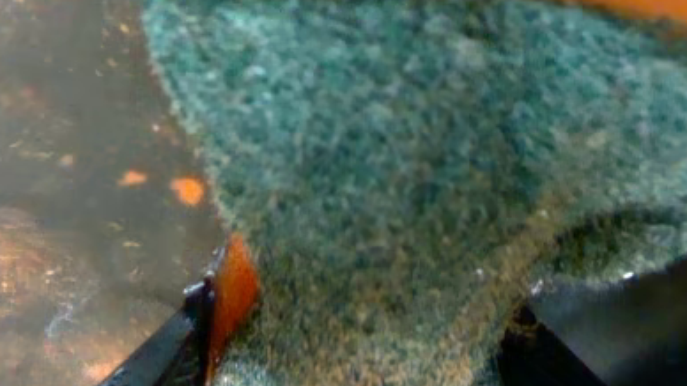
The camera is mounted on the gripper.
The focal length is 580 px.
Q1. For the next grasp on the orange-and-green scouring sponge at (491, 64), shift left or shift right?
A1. Right, as far as I can tell.

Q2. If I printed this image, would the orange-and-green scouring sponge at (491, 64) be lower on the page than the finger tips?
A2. No.

